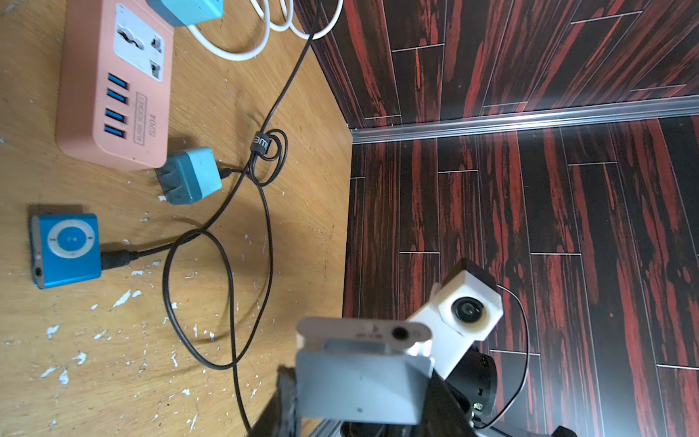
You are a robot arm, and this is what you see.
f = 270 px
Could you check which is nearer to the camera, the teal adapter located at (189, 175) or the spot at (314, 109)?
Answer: the teal adapter located at (189, 175)
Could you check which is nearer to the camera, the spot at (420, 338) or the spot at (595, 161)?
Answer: the spot at (420, 338)
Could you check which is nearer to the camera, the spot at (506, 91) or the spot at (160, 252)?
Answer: the spot at (160, 252)
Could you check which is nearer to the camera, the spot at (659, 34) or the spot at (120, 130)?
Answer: the spot at (120, 130)
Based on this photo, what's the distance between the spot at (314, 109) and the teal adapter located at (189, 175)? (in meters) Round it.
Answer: 0.37 m
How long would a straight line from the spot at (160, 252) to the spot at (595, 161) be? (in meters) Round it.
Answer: 0.95 m
